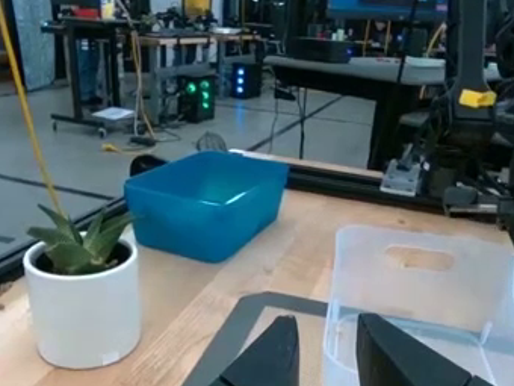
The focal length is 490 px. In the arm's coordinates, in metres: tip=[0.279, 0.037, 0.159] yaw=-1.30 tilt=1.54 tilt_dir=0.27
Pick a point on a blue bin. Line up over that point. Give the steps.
Blue bin: pixel (219, 206)
Where the gripper would land: below the image
Gap right in the image ≈ -0.062 m
Gap up in the image ≈ 0.377 m
Image right, in the arm's axes = (cos(yaw), sin(yaw)) = (cos(-1.30), sin(-1.30)) = (0.267, -0.964)
Image up, in the arm's axes = (-sin(yaw), cos(yaw)) = (0.964, 0.267)
Move = gap right × image right + gap up × image up = -0.062 × (0.267, -0.964) + 0.377 × (0.964, 0.267) = (0.347, 0.160) m
Target = tip + move = (0.279, 0.037) + (0.347, 0.160) = (0.626, 0.197) m
Distance to move = √(0.347² + 0.160²) = 0.382 m
Lined up before moving (within 0.02 m)? 0.382 ≥ 0.02, so no
